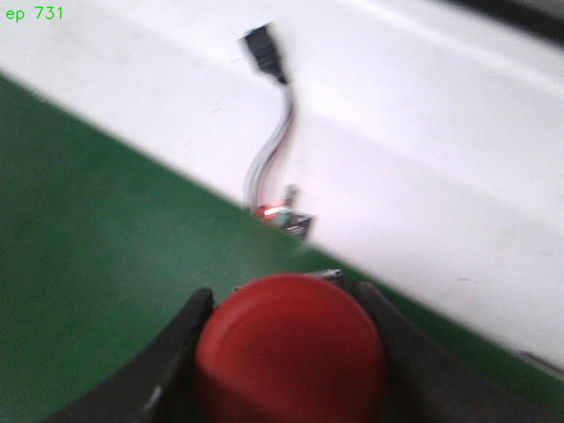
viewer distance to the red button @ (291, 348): 81 mm
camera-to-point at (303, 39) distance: 285 mm
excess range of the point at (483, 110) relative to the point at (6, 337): 51 mm
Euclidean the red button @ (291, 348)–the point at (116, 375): 31 mm
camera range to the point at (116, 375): 75 mm
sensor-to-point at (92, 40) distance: 302 mm
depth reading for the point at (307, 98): 279 mm
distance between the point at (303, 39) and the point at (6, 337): 239 mm
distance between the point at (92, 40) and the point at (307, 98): 156 mm
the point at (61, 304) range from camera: 211 mm
